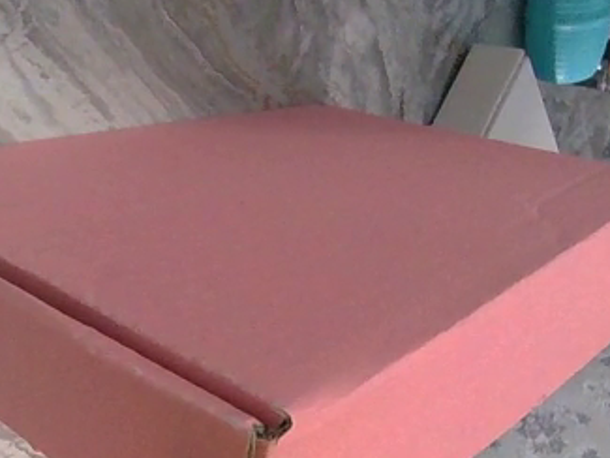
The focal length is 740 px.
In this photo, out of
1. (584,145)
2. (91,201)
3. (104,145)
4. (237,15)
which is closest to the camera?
(91,201)

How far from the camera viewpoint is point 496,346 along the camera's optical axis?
13.6 cm

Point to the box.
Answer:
(301, 259)

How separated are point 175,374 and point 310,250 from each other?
0.050m

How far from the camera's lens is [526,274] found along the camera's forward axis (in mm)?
144

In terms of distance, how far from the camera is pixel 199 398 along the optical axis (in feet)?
0.304

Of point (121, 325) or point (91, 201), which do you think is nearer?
point (121, 325)

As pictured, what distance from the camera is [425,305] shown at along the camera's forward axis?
0.126m

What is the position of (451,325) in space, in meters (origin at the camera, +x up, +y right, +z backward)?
(-0.015, 0.023, -0.120)

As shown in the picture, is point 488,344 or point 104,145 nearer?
point 488,344

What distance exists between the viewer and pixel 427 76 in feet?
1.233

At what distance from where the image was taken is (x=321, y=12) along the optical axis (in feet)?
0.944

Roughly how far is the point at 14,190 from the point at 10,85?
0.148ft

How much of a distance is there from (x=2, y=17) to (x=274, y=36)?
11.3cm

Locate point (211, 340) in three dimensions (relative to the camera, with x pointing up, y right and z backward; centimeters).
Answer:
(-1.6, -1.3, -10.3)

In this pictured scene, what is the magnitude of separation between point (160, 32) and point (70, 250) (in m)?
0.115

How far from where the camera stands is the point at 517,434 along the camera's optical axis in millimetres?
745

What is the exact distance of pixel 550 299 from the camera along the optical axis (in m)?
0.154
